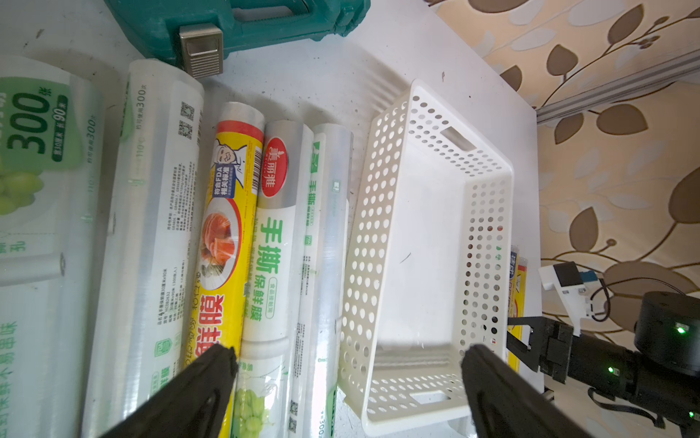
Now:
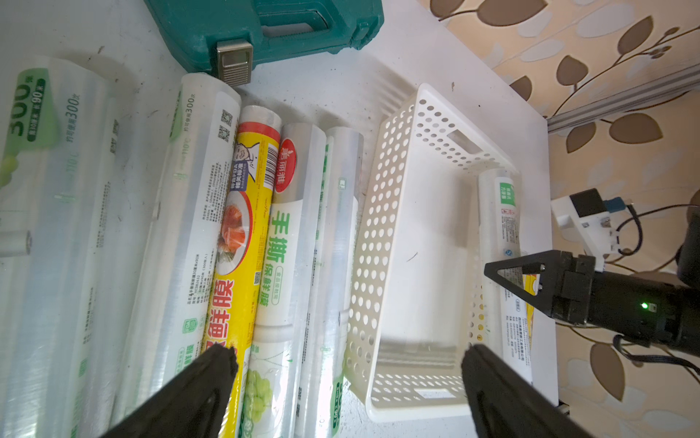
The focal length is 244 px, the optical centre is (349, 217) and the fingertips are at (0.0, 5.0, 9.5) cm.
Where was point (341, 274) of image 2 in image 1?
[335, 282]
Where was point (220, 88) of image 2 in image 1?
[177, 77]
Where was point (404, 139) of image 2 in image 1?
[398, 139]
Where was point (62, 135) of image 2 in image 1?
out of view
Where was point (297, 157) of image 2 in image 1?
[288, 158]
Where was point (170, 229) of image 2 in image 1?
[129, 243]
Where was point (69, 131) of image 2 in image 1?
out of view
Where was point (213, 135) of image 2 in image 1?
[173, 132]
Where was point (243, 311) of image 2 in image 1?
[231, 327]
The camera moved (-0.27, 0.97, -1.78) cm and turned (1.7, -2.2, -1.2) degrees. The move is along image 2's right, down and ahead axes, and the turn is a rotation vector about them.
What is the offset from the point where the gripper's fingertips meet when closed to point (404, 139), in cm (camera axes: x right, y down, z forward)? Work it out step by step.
Match in image 1: (398, 139)
Lens distortion: small
With the camera's turn undone = (398, 139) rotated by (-1.7, 2.2, 1.2) degrees = (409, 147)
Parallax in y = 147 - 139 = 8 px, too small to triangulate
Estimated depth ≈ 29.1 cm
Right of the camera ≈ 6.6 cm
Down from the camera ≈ -8.7 cm
From the fingertips = (right, down, depth) - fingertips = (6.6, -8.7, 29.1) - (0.0, 5.0, 9.5) = (6.6, -13.7, 19.6) cm
Between the fingers? no
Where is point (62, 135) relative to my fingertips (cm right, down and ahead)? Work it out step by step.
Match in image 1: out of view, so can't triangulate
Estimated depth ≈ 15.3 cm
Right of the camera ≈ -18.0 cm
Down from the camera ≈ -4.8 cm
From the fingertips = (right, down, depth) - fingertips = (-18.0, -4.8, 15.3) - (0.0, 5.0, 9.5) = (-18.0, -9.8, 5.8) cm
Between the fingers? no
